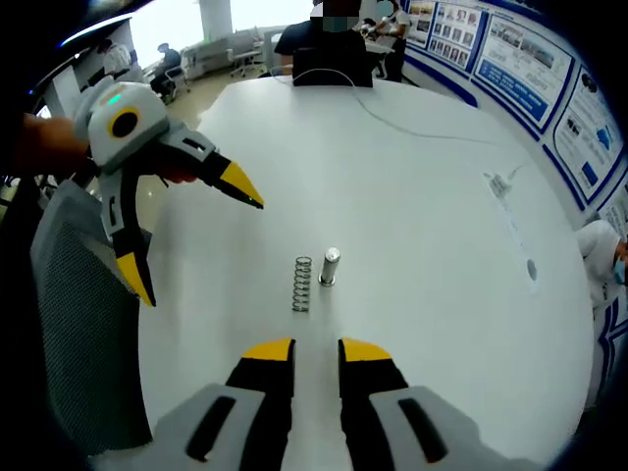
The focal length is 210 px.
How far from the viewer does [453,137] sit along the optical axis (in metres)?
0.36

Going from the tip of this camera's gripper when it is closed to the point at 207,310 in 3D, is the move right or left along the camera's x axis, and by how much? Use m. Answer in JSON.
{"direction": "left", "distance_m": 0.116}

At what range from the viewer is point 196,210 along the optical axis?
0.24 metres

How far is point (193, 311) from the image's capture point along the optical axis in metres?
0.18

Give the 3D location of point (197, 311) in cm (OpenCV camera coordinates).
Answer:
(-12.4, 7.2, 17.9)

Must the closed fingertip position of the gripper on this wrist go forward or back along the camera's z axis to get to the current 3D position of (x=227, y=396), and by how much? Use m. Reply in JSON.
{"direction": "back", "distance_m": 0.078}

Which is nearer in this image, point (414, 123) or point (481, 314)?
point (481, 314)

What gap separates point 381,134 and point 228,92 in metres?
0.45

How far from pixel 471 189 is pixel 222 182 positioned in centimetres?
37.5

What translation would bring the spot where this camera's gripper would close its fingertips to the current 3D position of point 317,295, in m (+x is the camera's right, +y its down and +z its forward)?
(-0.004, -0.010, 0.070)

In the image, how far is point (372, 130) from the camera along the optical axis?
1.097 ft

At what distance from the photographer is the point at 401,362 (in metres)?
0.17

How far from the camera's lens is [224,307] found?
0.18 m

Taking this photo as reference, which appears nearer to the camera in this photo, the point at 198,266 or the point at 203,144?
the point at 203,144

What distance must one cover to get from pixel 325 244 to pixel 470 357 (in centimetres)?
22.0

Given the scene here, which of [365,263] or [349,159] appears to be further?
[349,159]

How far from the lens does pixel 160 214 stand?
23.4cm

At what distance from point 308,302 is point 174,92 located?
12.165 ft

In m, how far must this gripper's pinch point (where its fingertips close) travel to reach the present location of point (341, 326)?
0.06

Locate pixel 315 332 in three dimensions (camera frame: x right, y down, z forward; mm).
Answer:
(-2, 83, 179)

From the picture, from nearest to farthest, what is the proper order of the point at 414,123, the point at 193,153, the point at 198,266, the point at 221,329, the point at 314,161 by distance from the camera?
the point at 193,153, the point at 221,329, the point at 198,266, the point at 314,161, the point at 414,123

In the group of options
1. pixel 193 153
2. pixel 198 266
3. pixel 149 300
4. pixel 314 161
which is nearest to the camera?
pixel 149 300

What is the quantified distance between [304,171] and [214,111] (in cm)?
32.9

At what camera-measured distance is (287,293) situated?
19.5 centimetres

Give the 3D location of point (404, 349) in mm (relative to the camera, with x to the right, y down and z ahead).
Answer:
(85, 106, 170)

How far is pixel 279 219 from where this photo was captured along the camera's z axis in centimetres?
23.5

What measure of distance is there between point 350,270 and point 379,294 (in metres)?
0.04
